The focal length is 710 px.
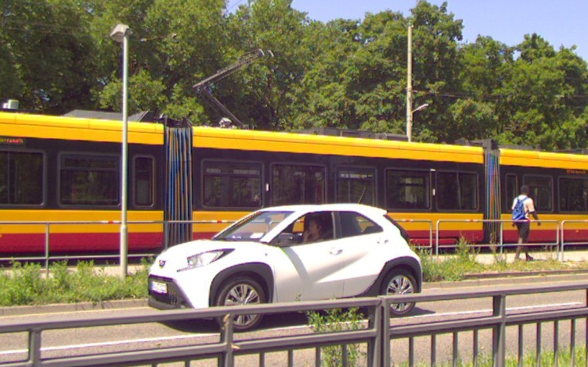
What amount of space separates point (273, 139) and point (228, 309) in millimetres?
11560

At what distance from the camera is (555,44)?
63611 millimetres

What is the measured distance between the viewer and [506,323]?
340 inches

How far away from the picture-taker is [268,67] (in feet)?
243

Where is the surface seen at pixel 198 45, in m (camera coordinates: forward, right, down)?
(59.45, -7.99, -11.11)

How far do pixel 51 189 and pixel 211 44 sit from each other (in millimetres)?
45819

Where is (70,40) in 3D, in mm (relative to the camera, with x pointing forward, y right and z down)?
(65647, -20785, -12745)

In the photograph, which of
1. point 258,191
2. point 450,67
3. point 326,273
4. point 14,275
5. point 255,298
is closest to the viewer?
point 255,298

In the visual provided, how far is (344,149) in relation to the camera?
20615 millimetres

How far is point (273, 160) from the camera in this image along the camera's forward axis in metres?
22.2

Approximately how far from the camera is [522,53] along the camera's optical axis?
220ft

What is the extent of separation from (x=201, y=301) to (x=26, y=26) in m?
65.9

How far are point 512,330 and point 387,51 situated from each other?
44.8m

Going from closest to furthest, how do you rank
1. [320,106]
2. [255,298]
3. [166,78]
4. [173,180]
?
[255,298] < [173,180] < [320,106] < [166,78]

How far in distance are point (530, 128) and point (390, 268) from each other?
156 feet

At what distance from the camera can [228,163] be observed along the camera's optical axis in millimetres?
21350

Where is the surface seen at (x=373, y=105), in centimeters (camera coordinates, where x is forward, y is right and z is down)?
(4913, 545, -519)

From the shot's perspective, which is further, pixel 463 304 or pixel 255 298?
pixel 463 304

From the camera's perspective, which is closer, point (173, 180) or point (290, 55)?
point (173, 180)

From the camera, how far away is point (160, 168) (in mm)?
17771

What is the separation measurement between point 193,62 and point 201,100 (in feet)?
12.7

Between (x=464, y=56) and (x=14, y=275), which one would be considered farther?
(x=464, y=56)

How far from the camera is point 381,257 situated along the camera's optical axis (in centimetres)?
966
